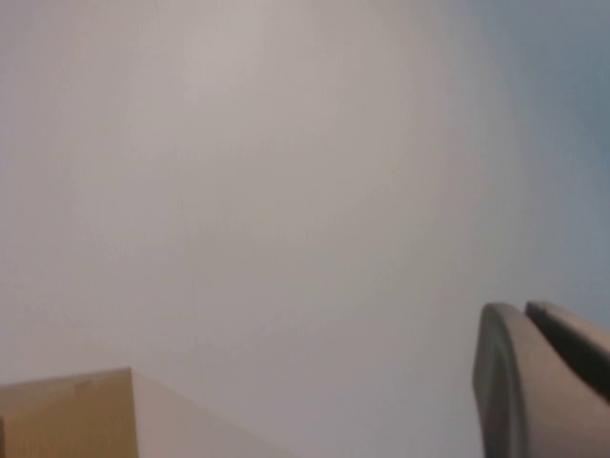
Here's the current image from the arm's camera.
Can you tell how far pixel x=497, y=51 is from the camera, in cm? about 76.7 cm
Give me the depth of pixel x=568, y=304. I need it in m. about 0.765 m
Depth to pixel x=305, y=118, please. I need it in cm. about 72.1 cm
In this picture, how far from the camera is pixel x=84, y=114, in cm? about 68.7 cm
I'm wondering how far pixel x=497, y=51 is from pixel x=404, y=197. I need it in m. about 0.233 m
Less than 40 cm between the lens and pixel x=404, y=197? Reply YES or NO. NO
